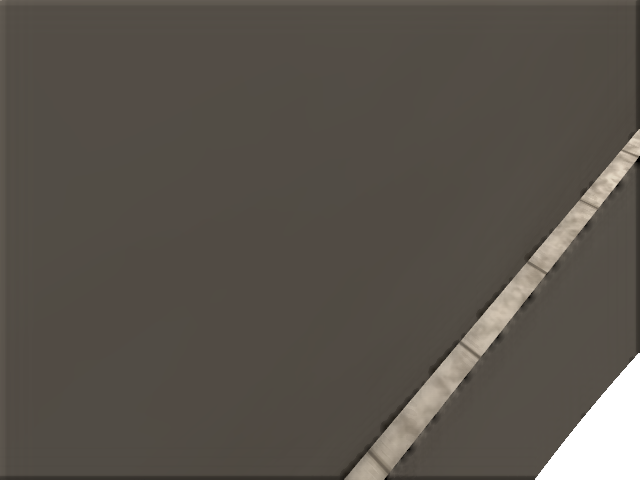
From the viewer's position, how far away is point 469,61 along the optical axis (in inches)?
4.01

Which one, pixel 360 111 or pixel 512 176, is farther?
pixel 512 176

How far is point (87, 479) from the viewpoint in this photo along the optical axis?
8.4cm

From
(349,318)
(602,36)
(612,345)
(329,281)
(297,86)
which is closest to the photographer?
(612,345)

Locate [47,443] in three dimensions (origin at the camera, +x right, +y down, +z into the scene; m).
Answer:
(-0.050, 0.037, 0.068)

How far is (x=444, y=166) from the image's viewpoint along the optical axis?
0.134 meters

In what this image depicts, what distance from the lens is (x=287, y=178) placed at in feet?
0.244

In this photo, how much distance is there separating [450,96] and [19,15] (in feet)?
0.322

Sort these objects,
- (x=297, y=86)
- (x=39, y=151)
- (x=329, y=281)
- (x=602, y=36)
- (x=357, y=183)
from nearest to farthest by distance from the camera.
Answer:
1. (x=39, y=151)
2. (x=297, y=86)
3. (x=357, y=183)
4. (x=329, y=281)
5. (x=602, y=36)

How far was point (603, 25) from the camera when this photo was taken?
7.07 inches

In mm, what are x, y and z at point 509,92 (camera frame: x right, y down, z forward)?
(70, -54, 139)

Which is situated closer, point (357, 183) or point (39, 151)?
point (39, 151)

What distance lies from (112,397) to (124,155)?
0.170 ft

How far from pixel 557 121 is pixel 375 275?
6.76 inches

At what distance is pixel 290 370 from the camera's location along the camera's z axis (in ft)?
0.460

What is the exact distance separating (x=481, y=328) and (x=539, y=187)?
58.6 cm

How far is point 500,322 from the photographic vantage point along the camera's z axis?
0.852 metres

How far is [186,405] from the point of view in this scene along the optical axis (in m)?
0.098

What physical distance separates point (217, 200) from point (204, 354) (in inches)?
1.72

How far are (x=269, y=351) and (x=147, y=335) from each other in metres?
0.051

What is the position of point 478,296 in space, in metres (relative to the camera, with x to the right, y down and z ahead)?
(0.220, 0.078, 0.521)

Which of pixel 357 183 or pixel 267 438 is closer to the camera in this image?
pixel 357 183

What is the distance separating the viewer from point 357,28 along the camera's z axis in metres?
0.065
